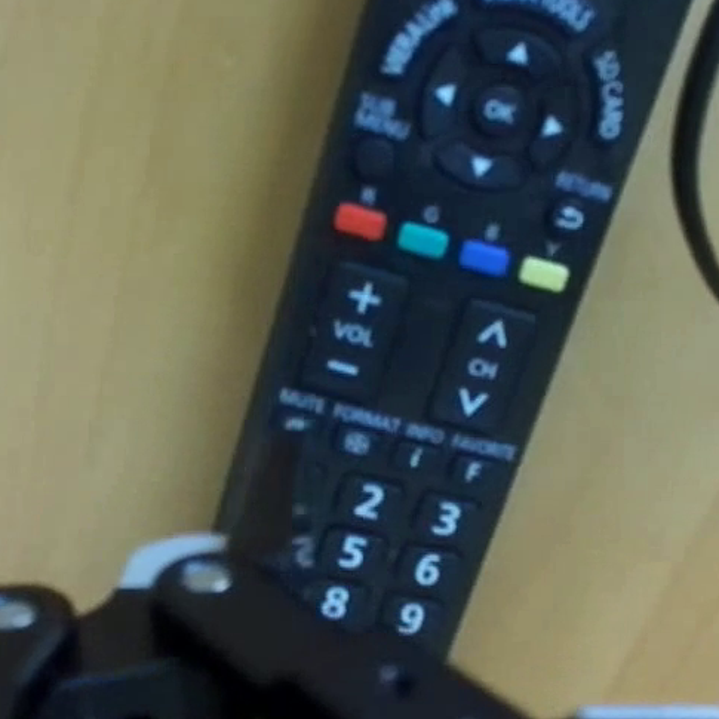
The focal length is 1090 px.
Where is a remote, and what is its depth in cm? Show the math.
Location: (461, 199)
Edges: (325, 148), (598, 250)
Size in the image = √((598 - 325)² + (250 - 148)²) = 291 px
Physical size ≈ 4.8 cm
Depth = focal length × physical size / size in the image = 1090 × 4.8 / 291 = 18.0 cm
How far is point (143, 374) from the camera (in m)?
0.21
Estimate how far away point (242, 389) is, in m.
0.21
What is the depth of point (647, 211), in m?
0.20
